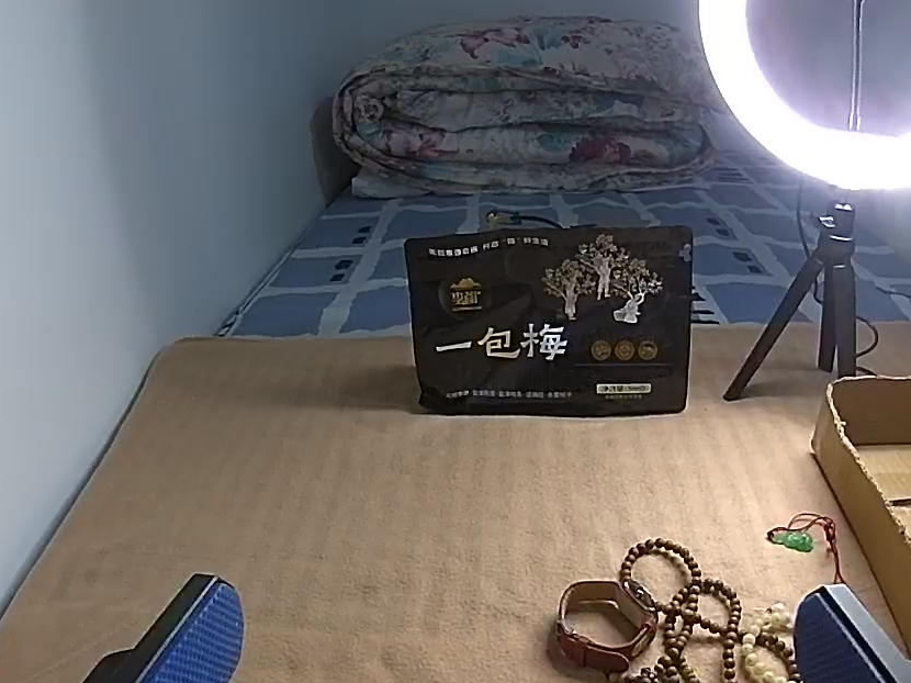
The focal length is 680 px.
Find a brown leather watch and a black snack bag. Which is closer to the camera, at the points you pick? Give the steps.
Brown leather watch: pixel (608, 595), depth ≈ 40.6 cm
Black snack bag: pixel (529, 317), depth ≈ 57.2 cm
Comparison: 40.6 < 57.2
Answer: brown leather watch
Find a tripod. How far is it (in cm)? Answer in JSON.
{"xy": [834, 248], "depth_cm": 51.2}
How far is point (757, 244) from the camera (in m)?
1.001
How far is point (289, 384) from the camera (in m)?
0.635
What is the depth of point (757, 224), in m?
1.094
